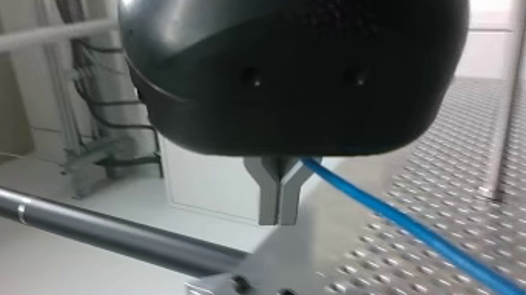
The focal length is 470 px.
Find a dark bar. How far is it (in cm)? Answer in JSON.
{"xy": [175, 250], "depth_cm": 37.1}
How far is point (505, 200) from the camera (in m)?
0.36
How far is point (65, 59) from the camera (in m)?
1.89
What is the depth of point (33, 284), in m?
1.45
